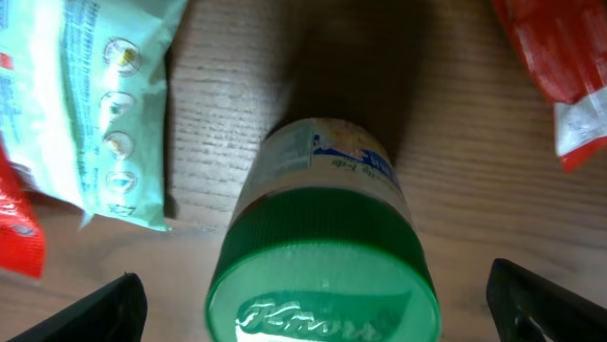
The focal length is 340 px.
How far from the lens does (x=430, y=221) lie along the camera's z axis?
176 mm

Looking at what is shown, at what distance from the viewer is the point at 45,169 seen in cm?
14.1

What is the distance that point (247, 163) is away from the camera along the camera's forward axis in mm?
166

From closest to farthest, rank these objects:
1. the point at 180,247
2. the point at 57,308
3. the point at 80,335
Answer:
1. the point at 80,335
2. the point at 180,247
3. the point at 57,308

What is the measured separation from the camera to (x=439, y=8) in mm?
127

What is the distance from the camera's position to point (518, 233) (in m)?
0.177

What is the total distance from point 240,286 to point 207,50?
0.099 metres

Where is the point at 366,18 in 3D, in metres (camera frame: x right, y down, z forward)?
(0.024, -0.059, 0.131)

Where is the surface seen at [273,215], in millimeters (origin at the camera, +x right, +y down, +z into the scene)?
(-8, 12, 90)

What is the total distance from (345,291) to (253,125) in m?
0.095

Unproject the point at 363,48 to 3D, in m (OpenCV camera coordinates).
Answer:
(0.024, -0.049, 0.137)

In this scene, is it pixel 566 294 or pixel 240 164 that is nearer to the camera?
pixel 566 294

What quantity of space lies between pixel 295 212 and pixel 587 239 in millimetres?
177

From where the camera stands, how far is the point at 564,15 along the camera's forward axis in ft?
0.374

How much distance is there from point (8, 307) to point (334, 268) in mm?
264

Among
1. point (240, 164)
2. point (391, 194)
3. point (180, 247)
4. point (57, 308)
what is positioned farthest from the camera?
point (57, 308)

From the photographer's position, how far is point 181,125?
0.517 ft

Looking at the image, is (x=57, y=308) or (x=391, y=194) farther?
(x=57, y=308)

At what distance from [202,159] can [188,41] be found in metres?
0.055

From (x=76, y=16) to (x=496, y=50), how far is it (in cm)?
15.1

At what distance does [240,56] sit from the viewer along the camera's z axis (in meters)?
0.141

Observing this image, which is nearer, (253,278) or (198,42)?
(253,278)

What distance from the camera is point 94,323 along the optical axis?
70 mm
